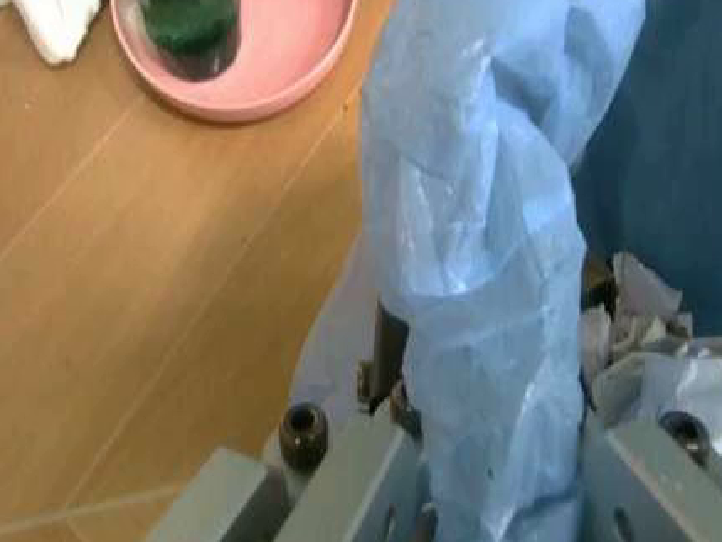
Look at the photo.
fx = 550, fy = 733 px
Q1. At what distance from the camera does the spot at pixel column 4, row 214 appear in millimeters?
A1. Approximately 450 mm

Q2. Estimate how far from the lens the spot at pixel column 153, row 79 is. In millimeters, please.
A2. Approximately 466 mm

Q3. Now find how far the spot at pixel column 153, row 79 is from the spot at pixel column 236, row 229. In millimeters, please.
A3. Approximately 118 mm

Q4. the spot at pixel column 182, row 192 further than 1000 mm from cam
A4. No

Q5. How far is the spot at pixel column 116, row 276 from me, looking through this camera in millimeters?
A5. Approximately 437 mm

